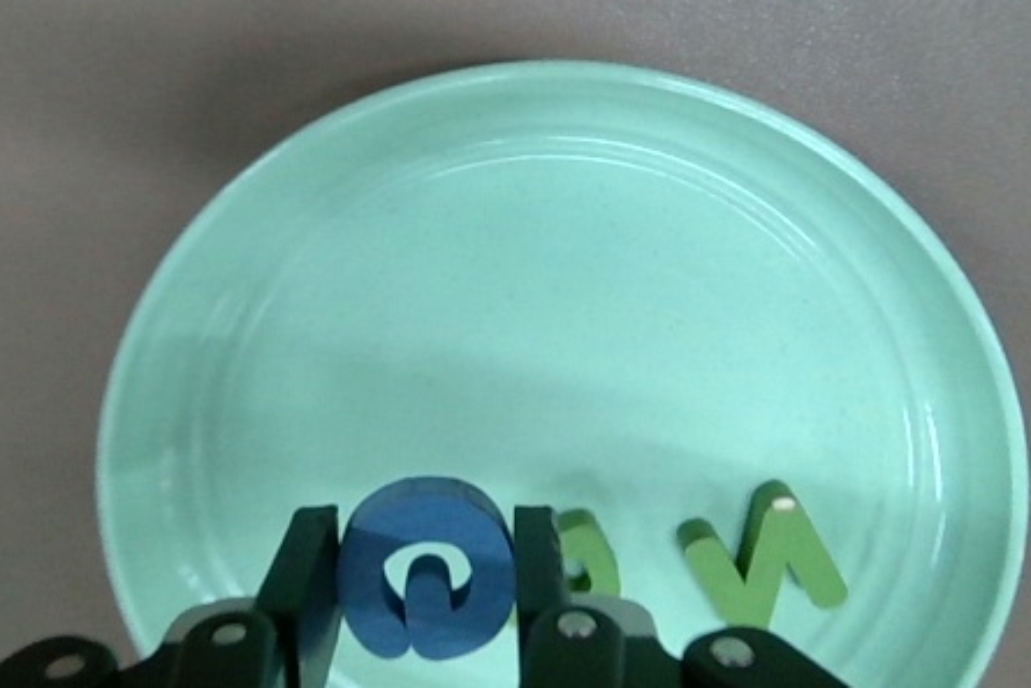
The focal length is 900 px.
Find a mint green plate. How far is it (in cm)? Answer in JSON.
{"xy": [612, 293], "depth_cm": 20.1}
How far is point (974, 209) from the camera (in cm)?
19.5
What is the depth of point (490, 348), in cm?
20.6
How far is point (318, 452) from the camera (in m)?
0.214
